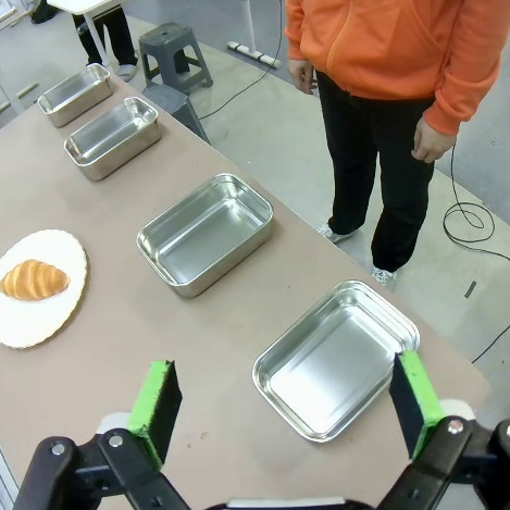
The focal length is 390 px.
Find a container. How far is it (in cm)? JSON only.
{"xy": [327, 367], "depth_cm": 47.5}
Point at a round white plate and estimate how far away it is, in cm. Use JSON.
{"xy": [19, 323], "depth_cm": 54.9}
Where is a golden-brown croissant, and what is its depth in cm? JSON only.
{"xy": [33, 280], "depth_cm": 55.2}
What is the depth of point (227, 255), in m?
0.523
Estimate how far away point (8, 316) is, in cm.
55.8
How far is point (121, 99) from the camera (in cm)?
83.4
